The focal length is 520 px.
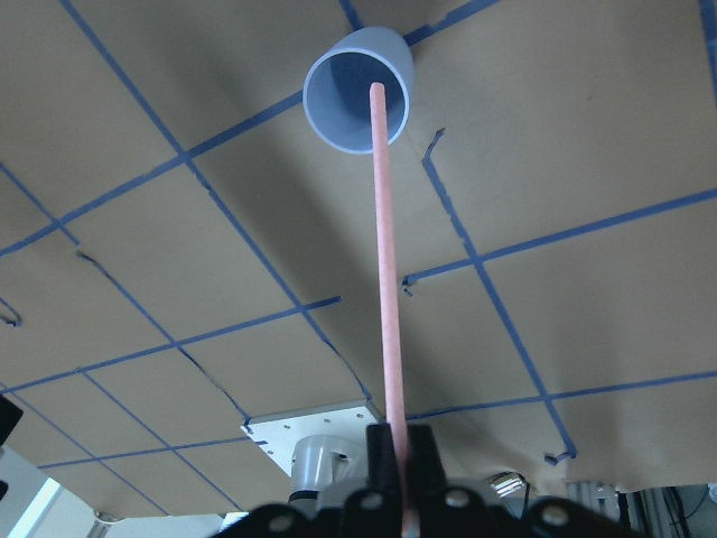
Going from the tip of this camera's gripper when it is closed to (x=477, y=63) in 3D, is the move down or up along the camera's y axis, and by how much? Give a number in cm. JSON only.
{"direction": "up", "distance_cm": 23.1}

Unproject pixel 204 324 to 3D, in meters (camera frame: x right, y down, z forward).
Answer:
(-0.222, 0.078, 0.739)

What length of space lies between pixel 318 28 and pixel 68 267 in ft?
1.652

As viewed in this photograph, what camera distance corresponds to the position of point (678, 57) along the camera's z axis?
1.327 ft

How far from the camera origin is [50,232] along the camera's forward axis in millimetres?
686

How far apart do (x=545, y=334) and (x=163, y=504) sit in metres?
0.998

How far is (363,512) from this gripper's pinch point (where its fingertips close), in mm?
53

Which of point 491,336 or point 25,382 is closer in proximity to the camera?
point 491,336

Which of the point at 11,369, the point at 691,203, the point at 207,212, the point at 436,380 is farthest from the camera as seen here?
the point at 11,369

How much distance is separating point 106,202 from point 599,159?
54.8 cm

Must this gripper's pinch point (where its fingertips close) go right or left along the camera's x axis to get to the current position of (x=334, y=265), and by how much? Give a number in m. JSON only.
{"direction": "left", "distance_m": 0.043}

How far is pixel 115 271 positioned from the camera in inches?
27.91

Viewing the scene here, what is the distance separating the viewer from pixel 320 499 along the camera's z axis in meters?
0.136

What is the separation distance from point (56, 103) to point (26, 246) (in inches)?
10.01

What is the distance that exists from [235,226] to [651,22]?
449 mm

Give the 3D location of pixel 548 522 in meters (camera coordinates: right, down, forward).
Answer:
(0.037, 0.050, 0.103)

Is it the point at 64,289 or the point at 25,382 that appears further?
the point at 25,382

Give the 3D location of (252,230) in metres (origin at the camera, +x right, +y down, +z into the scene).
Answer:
(-0.127, -0.045, 0.610)

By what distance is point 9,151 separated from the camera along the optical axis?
2.007ft

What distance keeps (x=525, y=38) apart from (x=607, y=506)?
0.677 metres

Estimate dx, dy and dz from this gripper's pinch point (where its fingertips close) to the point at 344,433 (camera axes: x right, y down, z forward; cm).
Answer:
(-3.8, 20.1, 66.0)

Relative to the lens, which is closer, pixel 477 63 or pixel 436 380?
pixel 477 63

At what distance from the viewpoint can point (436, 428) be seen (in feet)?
2.559

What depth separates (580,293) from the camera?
0.566 m

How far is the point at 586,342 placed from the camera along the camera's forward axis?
60.9 cm

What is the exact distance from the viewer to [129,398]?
3.014ft

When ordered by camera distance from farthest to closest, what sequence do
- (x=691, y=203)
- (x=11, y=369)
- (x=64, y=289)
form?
(x=11, y=369), (x=64, y=289), (x=691, y=203)
